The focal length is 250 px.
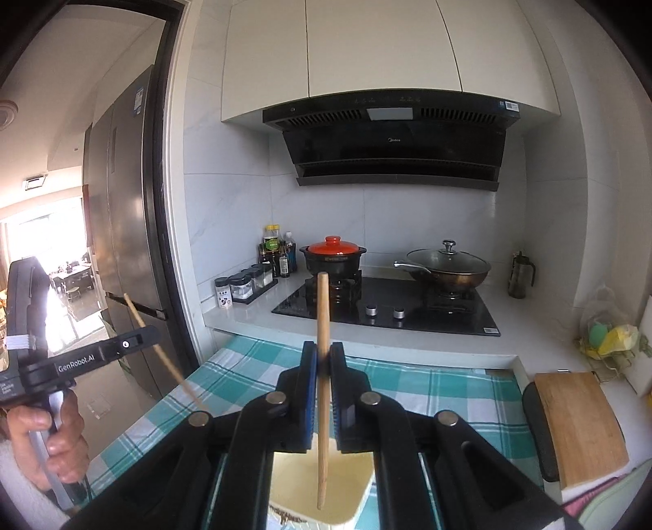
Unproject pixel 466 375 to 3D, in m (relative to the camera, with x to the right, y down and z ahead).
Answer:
(0.379, 0.245, 0.543)

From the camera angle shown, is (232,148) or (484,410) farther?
(232,148)

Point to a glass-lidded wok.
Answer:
(448, 265)

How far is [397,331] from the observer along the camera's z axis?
2.289 feet

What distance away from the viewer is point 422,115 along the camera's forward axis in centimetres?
66.9

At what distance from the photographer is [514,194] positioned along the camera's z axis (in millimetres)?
823

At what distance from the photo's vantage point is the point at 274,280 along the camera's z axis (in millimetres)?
1133

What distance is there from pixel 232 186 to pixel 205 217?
211 millimetres

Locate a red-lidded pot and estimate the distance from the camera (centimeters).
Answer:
[332,257], 87.0 centimeters

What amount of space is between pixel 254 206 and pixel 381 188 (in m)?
0.59

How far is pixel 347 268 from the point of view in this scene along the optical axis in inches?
35.66

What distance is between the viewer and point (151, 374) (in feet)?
3.82

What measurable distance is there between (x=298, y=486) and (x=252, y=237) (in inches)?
40.22

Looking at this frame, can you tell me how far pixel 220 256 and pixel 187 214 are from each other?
23.4 cm

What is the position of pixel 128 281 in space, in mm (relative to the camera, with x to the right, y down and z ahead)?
(-912, -3, 927)

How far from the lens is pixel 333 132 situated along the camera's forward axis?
2.780 feet

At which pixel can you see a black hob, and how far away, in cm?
[387, 306], 84.5 cm

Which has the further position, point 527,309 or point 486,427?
point 527,309

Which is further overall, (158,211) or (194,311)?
(194,311)

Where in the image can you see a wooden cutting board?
(579,424)

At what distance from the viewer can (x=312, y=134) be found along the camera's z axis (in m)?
0.87
